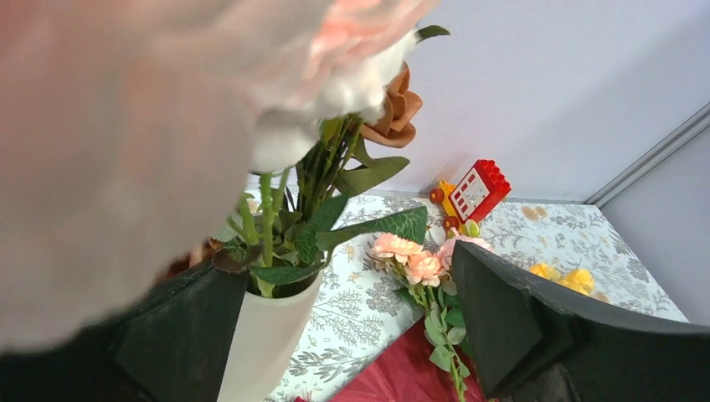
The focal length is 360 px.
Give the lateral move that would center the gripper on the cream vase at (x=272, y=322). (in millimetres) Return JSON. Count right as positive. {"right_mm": -51}
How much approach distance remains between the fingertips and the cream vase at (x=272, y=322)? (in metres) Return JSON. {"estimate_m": 0.007}
